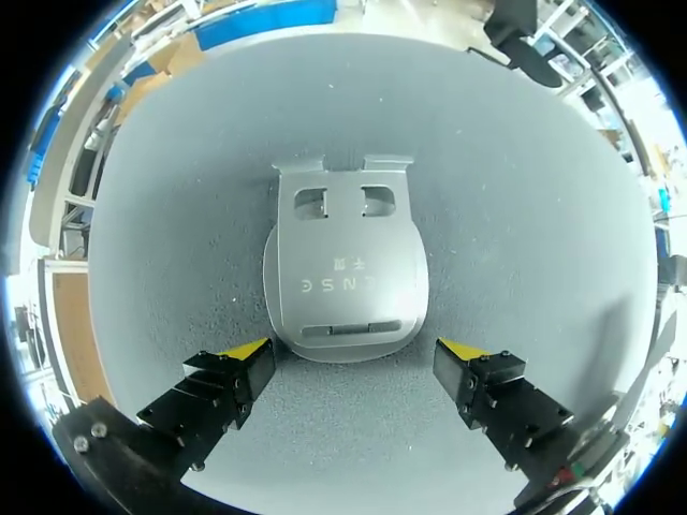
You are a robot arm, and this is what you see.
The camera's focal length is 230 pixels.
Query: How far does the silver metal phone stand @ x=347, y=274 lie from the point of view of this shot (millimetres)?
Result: 95 millimetres
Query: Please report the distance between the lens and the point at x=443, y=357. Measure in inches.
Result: 3.6 inches
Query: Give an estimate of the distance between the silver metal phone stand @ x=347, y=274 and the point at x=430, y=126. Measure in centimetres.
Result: 11.1 centimetres
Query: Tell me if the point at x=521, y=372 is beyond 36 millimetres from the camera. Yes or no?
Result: yes
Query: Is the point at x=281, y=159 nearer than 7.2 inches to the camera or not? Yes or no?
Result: yes
